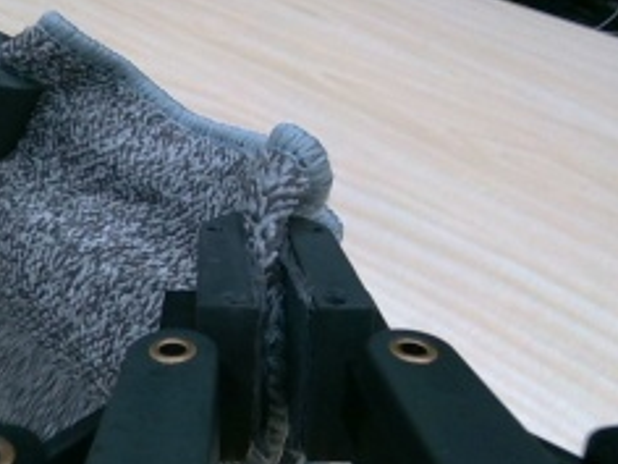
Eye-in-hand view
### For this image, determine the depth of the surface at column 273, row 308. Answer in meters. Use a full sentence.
The distance between the lens and the surface at column 273, row 308 is 0.090m.

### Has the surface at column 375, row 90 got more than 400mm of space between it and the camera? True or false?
False

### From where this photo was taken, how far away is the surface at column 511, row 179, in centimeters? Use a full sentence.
From the viewpoint of this photo, the surface at column 511, row 179 is 27.2cm away.

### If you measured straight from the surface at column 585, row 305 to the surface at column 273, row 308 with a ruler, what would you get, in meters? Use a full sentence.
Measured in 3D, the distance from the surface at column 585, row 305 to the surface at column 273, row 308 is 0.171m.

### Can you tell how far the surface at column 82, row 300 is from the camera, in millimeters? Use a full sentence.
The estimated depth of the surface at column 82, row 300 from the camera is 93mm.

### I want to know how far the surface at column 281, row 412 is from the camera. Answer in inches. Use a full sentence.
From where the picture was taken, the surface at column 281, row 412 is about 3.4in away.

